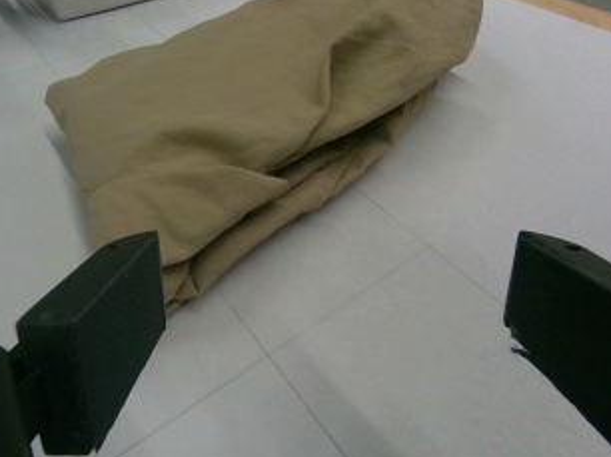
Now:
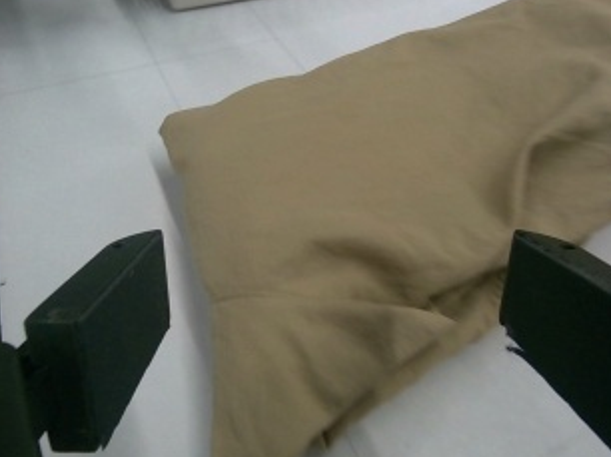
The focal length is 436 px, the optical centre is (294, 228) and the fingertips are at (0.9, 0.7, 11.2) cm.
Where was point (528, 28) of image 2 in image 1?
out of view
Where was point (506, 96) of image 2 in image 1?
[325, 26]
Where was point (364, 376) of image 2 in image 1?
[208, 219]
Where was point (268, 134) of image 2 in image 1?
[130, 79]
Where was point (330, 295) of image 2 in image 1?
[177, 167]
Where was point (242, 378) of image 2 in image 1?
[109, 233]
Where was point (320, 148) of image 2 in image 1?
[173, 82]
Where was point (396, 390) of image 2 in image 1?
[255, 249]
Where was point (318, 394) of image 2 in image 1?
[171, 235]
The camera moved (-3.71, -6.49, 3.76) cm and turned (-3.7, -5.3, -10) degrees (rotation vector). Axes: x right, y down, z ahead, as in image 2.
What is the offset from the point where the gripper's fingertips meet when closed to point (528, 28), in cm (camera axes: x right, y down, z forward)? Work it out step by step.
In image 1: out of view, so can't triangulate
Estimated depth ≈ 22.1 cm
Right of the camera ≈ 12.0 cm
Down from the camera ≈ -10.3 cm
Offset = (right, down, depth) - fingertips = (12.0, -10.3, 22.1) - (0.9, 0.7, 11.2) = (11.1, -11.0, 10.9) cm
Is that point where the fingertips would close? no
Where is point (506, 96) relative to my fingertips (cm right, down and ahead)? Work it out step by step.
In image 1: (325, 26)
Lens distortion: small
Without the rotation = (325, 26) rotated by (3.7, 5.3, 10) degrees = (406, 0)
Parallax in x = 406 - 506 = -100 px
Pixels from centre = 406 - 294 = 112 px
Depth = (focal length × move right - pixels from centre × move ahead) / parallax = (436 × (-3.71) - 112 × 3.76) / (-100) = (-1617.56 - 421.12) / (-100) = -2038.68 / (-100) = 20.4 cm
Right of the camera = (x - centre x) × depth / focal length = (506 - 294) × 20.4 / 436 = 9.9 cm
Down from the camera = (y - centre y) × depth / focal length = (96 - 228) × 20.4 / 436 = -6.2 cm
Offset = (right, down, depth) - fingertips = (9.9, -6.2, 20.4) - (0.9, 0.7, 11.2) = (9.0, -6.9, 9.2) cm
Is that point where the fingertips would close? no
